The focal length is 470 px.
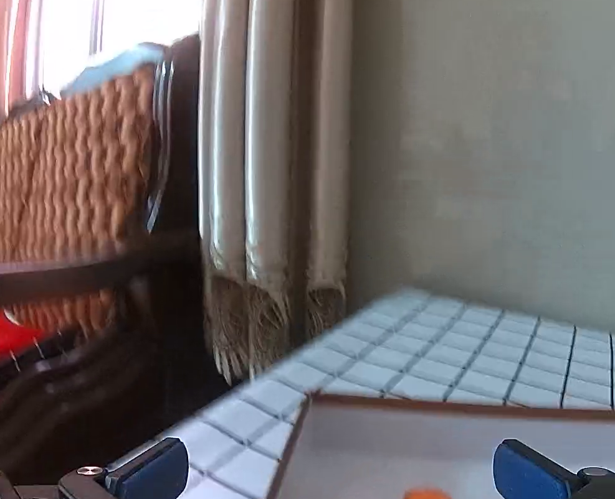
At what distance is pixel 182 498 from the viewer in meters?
0.239

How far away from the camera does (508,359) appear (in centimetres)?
41.7

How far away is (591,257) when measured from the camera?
1.634ft

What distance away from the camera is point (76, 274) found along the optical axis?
1.712 feet

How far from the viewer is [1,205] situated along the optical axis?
1.059m

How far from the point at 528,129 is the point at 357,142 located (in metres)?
0.239

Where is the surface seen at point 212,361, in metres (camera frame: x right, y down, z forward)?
(-0.155, 0.177, 0.731)

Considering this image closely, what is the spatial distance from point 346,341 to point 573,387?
227mm

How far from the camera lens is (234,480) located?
25.6 centimetres

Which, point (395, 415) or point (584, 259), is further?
point (584, 259)

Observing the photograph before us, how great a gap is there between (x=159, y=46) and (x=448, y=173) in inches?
21.32

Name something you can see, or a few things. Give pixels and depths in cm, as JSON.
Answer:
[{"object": "white box", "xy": [468, 430], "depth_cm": 25.9}, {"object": "wooden wicker chair", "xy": [50, 225], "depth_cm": 84.5}]

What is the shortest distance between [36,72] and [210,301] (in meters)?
1.473

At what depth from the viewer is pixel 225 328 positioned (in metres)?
0.652

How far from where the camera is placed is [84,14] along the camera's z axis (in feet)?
3.972

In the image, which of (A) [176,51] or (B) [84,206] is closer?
(A) [176,51]

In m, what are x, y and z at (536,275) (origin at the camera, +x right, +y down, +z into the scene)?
(0.289, 0.026, 0.542)

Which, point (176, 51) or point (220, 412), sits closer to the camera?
point (220, 412)
